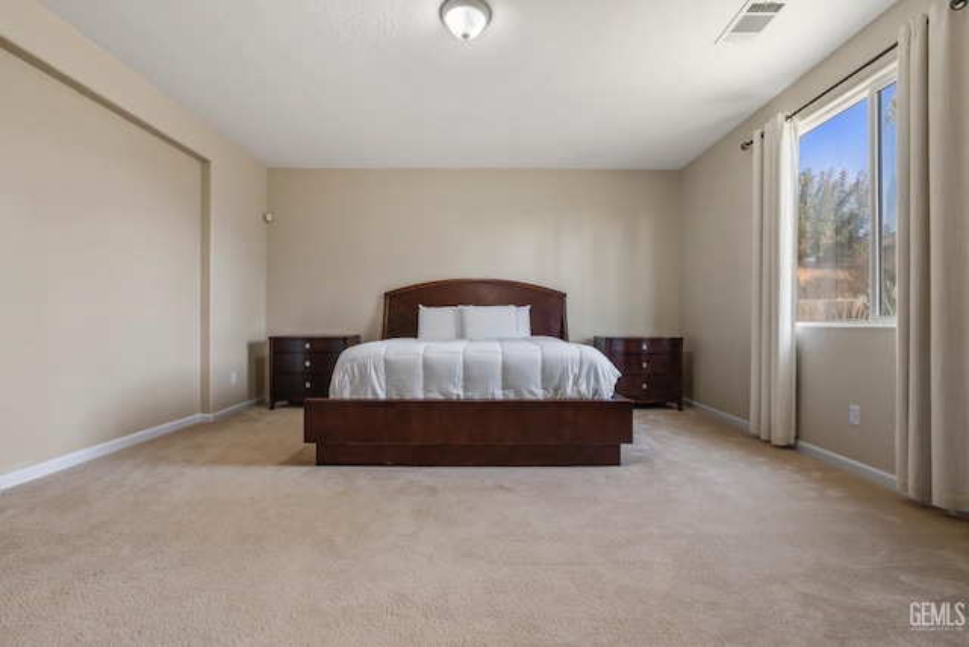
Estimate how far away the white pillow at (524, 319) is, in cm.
445.1
